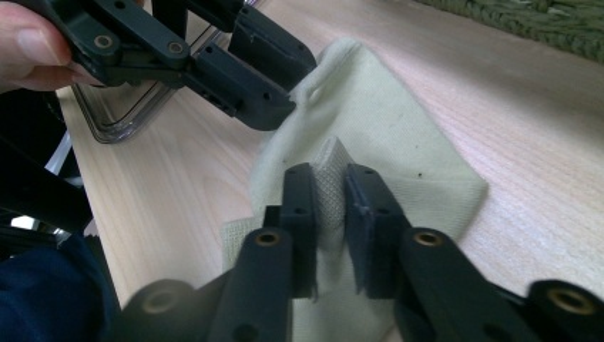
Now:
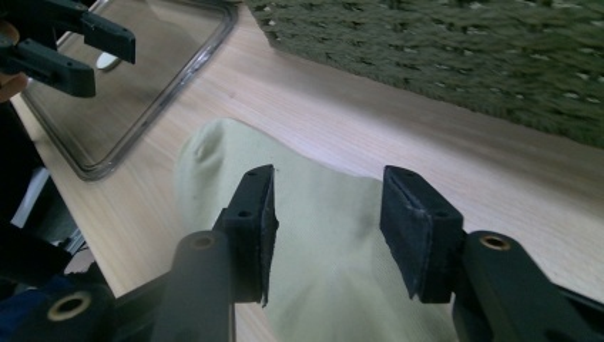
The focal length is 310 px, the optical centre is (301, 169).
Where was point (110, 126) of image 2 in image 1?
hidden
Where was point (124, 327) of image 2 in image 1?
on the gripper
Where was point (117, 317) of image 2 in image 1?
on the gripper
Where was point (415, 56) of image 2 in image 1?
out of view
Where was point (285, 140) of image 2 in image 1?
[376, 129]
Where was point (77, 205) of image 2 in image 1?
[90, 171]
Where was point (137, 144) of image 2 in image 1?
[165, 103]
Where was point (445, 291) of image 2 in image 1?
on the gripper
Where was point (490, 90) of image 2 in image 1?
out of view
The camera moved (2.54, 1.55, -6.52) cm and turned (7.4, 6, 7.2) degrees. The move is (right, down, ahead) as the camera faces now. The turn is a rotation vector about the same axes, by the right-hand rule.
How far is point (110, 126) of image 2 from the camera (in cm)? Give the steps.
Match in image 1: hidden, so can't triangulate
Estimated depth ~ 28.3 cm
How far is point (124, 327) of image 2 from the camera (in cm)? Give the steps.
Match in image 1: it moves with the camera, so can't triangulate
Estimated depth ~ 5.8 cm
